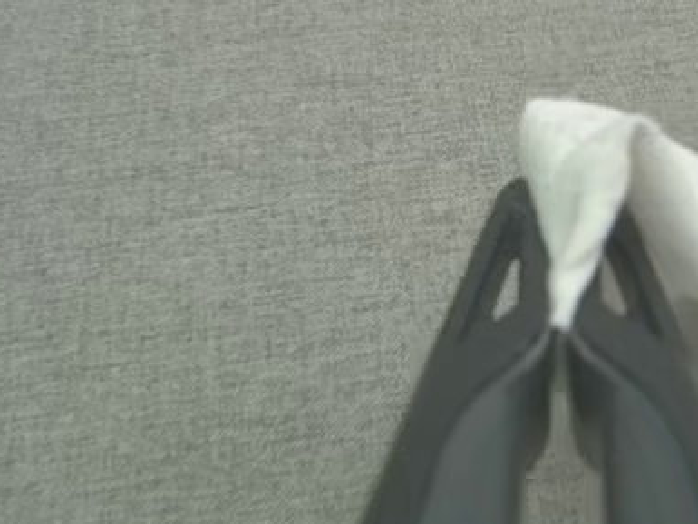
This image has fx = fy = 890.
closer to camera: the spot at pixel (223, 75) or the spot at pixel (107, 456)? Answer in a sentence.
Of the two, the spot at pixel (223, 75) and the spot at pixel (107, 456), the one nearest the camera is the spot at pixel (107, 456).
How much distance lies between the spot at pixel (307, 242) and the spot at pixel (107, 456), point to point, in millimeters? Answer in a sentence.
Measured in 3D, the distance from the spot at pixel (307, 242) to the spot at pixel (107, 456) is 48 mm.
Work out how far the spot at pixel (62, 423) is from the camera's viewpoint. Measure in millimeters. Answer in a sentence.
Judging by eye, the spot at pixel (62, 423) is 163 mm from the camera.
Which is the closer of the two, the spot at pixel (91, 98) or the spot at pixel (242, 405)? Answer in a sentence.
Weighing the spot at pixel (91, 98) against the spot at pixel (242, 405) for camera distance, the nearer is the spot at pixel (242, 405).
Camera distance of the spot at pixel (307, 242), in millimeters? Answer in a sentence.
Along the camera's viewing axis, the spot at pixel (307, 242) is 171 mm out.
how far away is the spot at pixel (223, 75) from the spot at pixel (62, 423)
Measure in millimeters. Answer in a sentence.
The spot at pixel (62, 423) and the spot at pixel (223, 75) are 75 mm apart.
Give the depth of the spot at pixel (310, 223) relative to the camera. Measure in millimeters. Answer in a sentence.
The distance between the lens and the spot at pixel (310, 223) is 173 mm.
